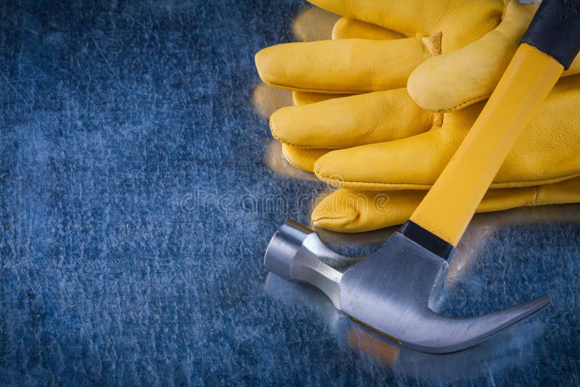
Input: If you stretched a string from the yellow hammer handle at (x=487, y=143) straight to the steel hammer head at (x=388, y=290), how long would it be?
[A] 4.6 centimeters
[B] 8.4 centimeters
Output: B
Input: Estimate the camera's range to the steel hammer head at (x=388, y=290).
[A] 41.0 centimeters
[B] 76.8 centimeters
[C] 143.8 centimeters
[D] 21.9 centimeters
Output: A
